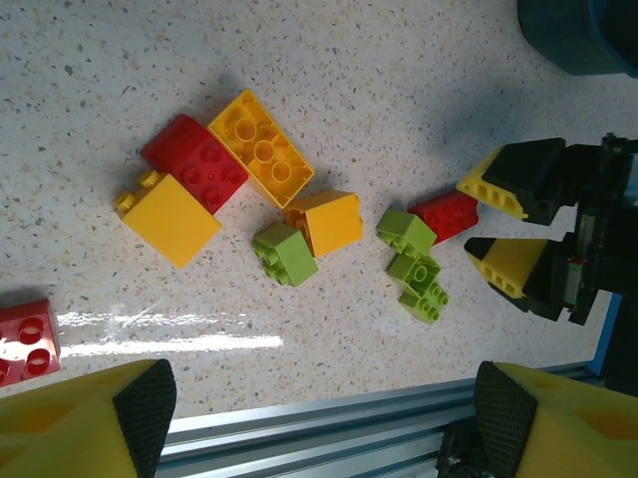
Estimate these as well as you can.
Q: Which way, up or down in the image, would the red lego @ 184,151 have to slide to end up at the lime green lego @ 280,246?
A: down
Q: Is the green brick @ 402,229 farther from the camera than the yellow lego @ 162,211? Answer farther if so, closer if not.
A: farther
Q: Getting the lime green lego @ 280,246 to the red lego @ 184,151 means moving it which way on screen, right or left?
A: left
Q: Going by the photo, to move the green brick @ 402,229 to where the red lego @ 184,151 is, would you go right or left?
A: left
